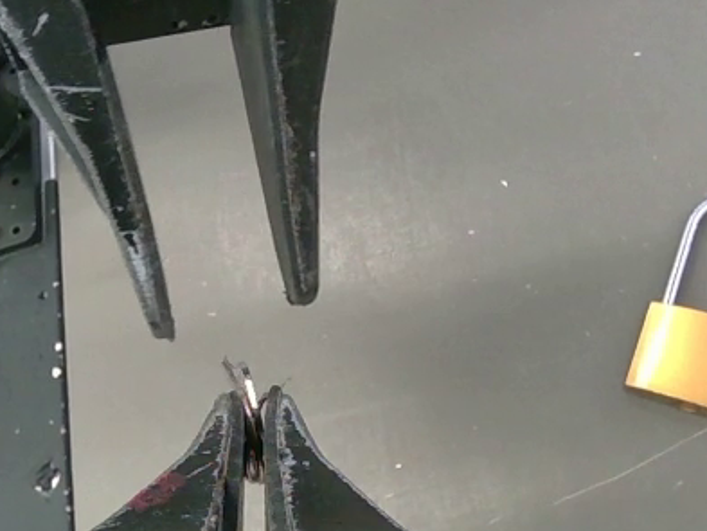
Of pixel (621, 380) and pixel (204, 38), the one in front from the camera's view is pixel (621, 380).
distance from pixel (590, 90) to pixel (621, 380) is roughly 169 mm
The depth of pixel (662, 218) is 388 mm.
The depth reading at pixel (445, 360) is 382 mm.
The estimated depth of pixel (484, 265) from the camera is 398 mm.
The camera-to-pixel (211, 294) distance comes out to 426 mm.
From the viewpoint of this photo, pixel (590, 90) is 426 mm away.
